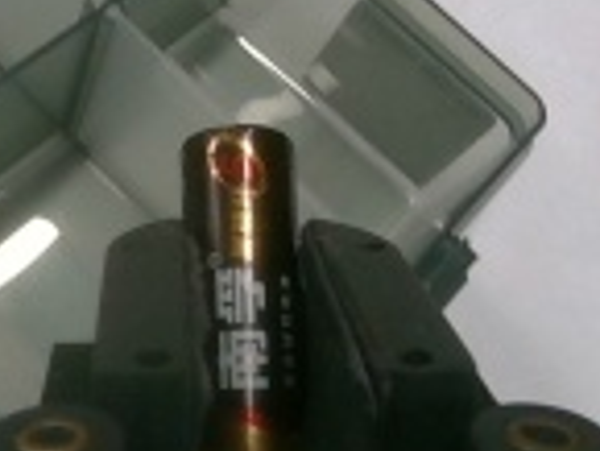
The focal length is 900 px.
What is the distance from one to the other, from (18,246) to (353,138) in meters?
0.077

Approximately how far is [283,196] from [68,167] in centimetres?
8.6

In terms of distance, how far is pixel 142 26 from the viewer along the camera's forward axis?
163 mm

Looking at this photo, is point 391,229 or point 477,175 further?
point 391,229

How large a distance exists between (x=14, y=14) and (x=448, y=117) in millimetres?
84

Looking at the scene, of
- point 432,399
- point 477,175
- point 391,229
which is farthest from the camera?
point 391,229

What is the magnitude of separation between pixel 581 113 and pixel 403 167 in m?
0.061

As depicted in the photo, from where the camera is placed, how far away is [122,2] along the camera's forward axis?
0.143 meters

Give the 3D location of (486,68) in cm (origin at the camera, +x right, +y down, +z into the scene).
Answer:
(3.3, -2.9, 17.1)

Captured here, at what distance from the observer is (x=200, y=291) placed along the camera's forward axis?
8.9 cm

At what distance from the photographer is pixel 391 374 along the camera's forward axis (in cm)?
7.3

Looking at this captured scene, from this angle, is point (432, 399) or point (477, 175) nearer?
point (432, 399)

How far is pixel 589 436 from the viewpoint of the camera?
2.89 inches

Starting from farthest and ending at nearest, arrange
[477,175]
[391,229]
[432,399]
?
[391,229] → [477,175] → [432,399]

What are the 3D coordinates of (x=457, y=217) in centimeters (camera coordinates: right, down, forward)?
(2.5, -0.1, 15.1)

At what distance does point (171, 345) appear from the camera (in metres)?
0.075

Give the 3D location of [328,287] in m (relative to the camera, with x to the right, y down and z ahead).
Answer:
(0.002, 0.006, 0.089)

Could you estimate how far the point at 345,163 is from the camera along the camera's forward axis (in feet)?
0.646

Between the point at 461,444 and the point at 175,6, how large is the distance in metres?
0.116

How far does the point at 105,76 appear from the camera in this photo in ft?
0.495

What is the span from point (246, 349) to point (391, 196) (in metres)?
0.109

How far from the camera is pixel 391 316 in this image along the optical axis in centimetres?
8.2
